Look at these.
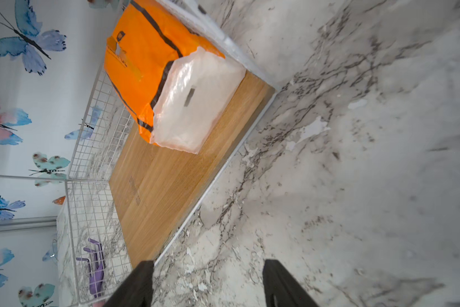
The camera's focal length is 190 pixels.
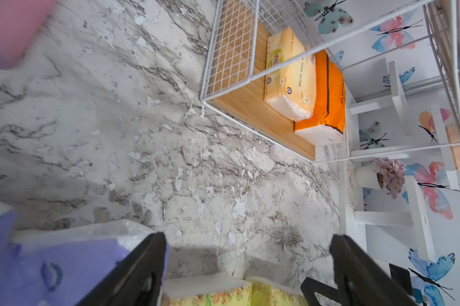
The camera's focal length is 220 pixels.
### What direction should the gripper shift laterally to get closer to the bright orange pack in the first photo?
left

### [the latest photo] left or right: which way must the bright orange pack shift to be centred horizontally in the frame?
left

